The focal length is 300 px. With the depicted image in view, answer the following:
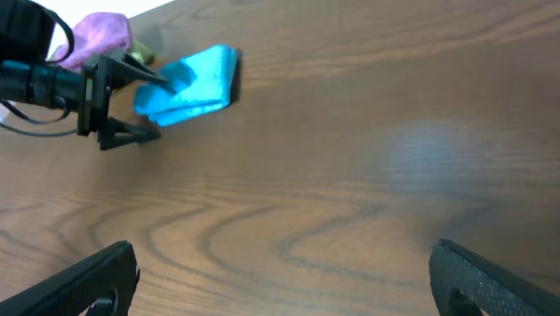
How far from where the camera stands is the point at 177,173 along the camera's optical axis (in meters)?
0.412

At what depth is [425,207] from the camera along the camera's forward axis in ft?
0.857

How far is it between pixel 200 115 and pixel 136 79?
0.100 meters

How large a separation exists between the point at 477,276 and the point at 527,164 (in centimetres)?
23.1

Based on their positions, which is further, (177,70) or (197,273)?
(177,70)

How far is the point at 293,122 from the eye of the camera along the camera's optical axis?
0.371 m

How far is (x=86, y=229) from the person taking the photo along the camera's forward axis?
1.432 ft

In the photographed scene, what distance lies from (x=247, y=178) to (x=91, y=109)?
22.7cm

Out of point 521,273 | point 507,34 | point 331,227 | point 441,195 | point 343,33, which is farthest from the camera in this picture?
point 343,33

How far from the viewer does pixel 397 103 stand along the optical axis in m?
0.323

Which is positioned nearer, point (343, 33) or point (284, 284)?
point (284, 284)

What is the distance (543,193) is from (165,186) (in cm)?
40.0

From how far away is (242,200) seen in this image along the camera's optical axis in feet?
1.136

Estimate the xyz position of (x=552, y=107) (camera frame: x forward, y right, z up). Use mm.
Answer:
(257, 233, 44)

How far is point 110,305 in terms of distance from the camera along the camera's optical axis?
0.086 m

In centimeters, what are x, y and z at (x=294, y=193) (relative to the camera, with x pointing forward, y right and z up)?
(32.2, 1.5, -3.8)

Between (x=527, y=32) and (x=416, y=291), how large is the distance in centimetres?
27.7

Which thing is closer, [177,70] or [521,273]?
[521,273]

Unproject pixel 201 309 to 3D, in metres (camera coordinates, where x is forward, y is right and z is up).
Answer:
(0.302, -0.079, -0.151)

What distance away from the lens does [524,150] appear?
25.0 cm

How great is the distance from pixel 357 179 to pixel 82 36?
2.009ft

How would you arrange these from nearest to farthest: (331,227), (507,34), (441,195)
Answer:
1. (441,195)
2. (331,227)
3. (507,34)

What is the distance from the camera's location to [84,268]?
0.248 feet
